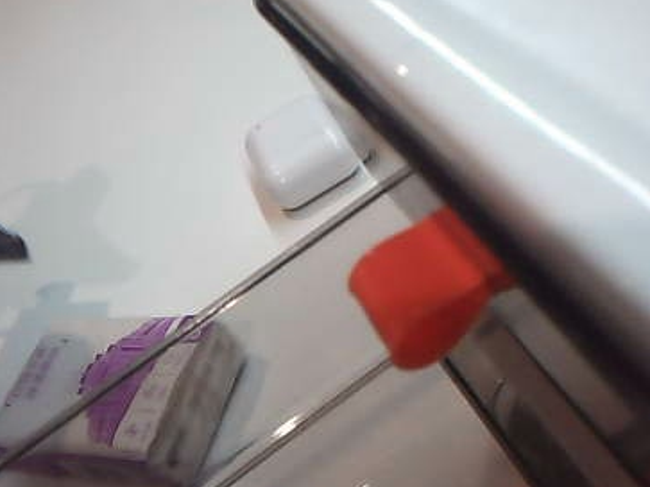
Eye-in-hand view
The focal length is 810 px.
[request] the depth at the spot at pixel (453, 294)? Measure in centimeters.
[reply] 10.3 centimeters
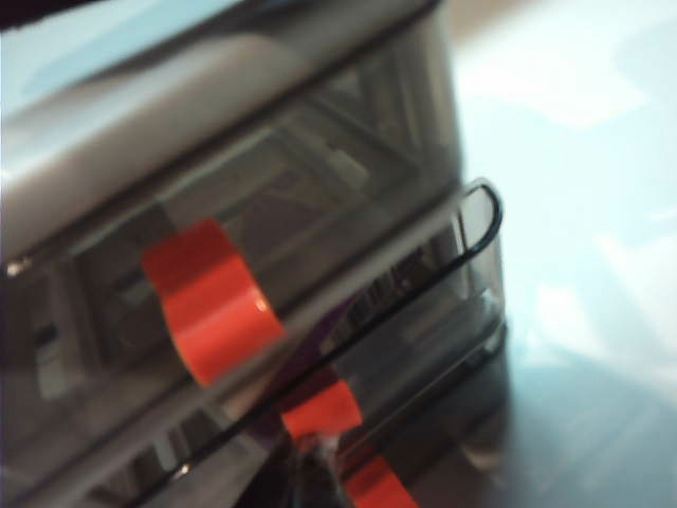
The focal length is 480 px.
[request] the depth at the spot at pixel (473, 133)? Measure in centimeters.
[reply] 28.6 centimeters
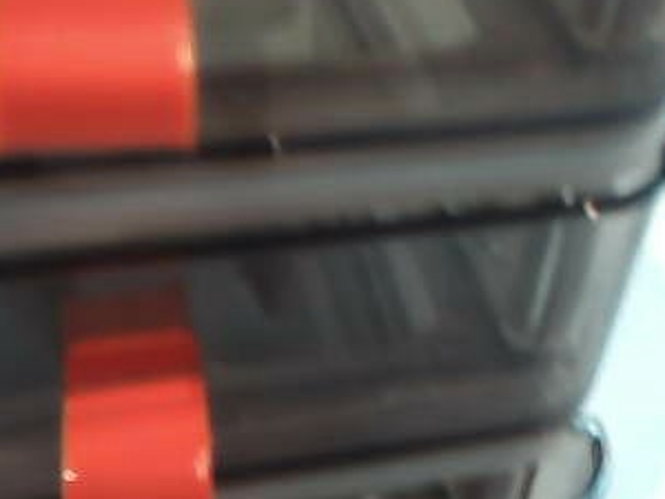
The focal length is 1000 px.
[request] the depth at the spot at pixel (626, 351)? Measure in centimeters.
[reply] 23.0 centimeters
